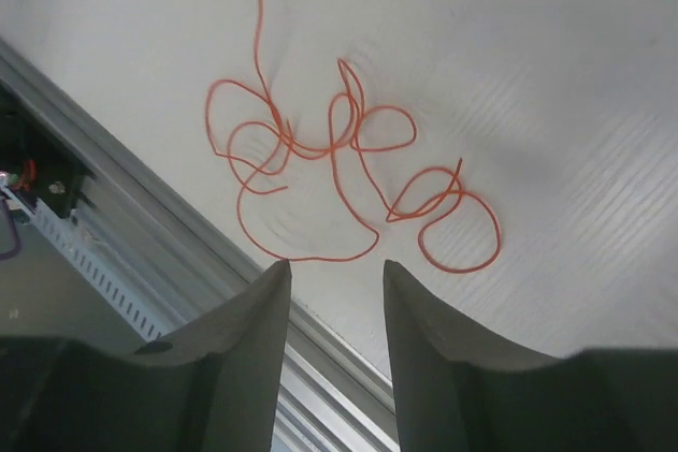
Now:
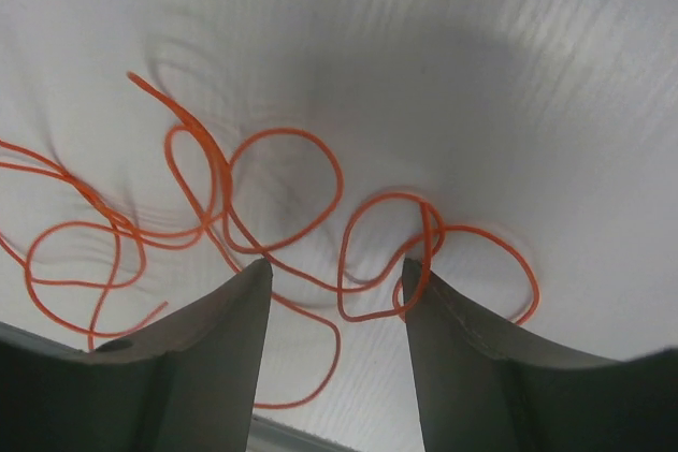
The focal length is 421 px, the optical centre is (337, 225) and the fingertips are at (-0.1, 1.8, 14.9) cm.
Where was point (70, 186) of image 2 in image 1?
[267, 107]
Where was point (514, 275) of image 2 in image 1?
[489, 235]
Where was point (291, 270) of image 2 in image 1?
[368, 193]
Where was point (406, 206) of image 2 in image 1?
[446, 176]
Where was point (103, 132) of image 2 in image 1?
[301, 85]
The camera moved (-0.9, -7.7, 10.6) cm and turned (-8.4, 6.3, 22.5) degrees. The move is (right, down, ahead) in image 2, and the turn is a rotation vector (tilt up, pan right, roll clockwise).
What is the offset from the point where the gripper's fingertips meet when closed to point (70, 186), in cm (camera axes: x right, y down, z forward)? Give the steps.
Same point in image 1: (267, 107)
Lens distortion: small
Without the rotation = (267, 107) rotated by (8.4, -6.3, -22.5) degrees = (159, 83)
Parallax in y = 83 - 186 = -103 px
Pixels from centre = 83 - 225 = -142 px
Depth = (focal length · move down - pixels from centre · move ahead) / parallax = (421 · (-7.7) - (-142) · 10.6) / (-103) = (-3241.7 - (-1505.2)) / (-103) = -1736.5 / (-103) = 16.9 cm
Right of the camera ≈ -10.9 cm
Down from the camera ≈ -1.6 cm
From the fingertips = (right, down, depth) - fingertips = (-10.9, -1.6, 16.9) - (-0.1, 1.8, 14.9) = (-10.8, -3.4, 2.0) cm
If I closed now, would that point be between the fingertips? no
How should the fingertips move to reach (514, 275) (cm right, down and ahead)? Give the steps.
Same point in image 1: (489, 235)
Lens distortion: small
Without the rotation = (489, 235) rotated by (8.4, -6.3, -22.5) degrees = (422, 126)
Parallax in y = 126 - 275 = -149 px
Pixels from centre = 126 - 225 = -99 px
Depth = (focal length · move down - pixels from centre · move ahead) / parallax = (421 · (-7.7) - (-99) · 10.6) / (-149) = (-3241.7 - (-1049.4)) / (-149) = -2192.3 / (-149) = 14.7 cm
Right of the camera = (x - centre x) · depth / focal length = (514 - 337) · 14.7 / 421 = 6.2 cm
Down from the camera = (y - centre y) · depth / focal length = (275 - 225) · 14.7 / 421 = 1.7 cm
From the fingertips = (right, down, depth) - fingertips = (6.2, 1.7, 14.7) - (-0.1, 1.8, 14.9) = (6.3, -0.1, -0.2) cm
If I closed now, would that point be between the fingertips? no
